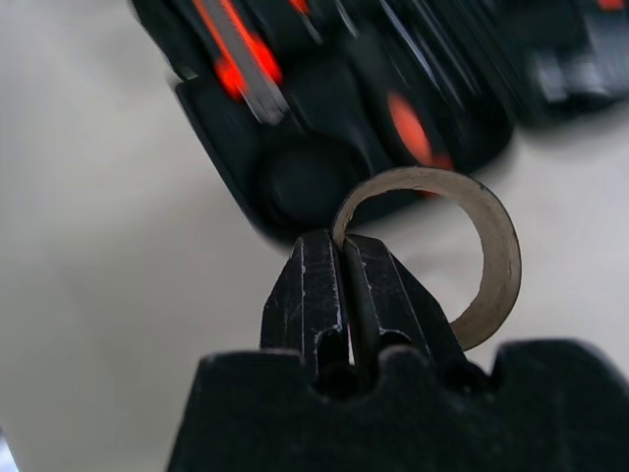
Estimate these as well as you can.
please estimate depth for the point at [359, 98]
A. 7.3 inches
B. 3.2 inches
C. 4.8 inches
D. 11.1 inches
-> A
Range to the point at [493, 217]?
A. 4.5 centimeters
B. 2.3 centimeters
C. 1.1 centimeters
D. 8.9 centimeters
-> D
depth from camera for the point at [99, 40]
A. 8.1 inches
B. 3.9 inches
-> A
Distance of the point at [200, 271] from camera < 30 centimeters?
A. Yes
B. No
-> A
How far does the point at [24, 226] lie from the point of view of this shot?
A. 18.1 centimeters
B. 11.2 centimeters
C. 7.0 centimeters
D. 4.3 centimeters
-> A
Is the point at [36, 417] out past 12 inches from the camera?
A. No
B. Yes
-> A
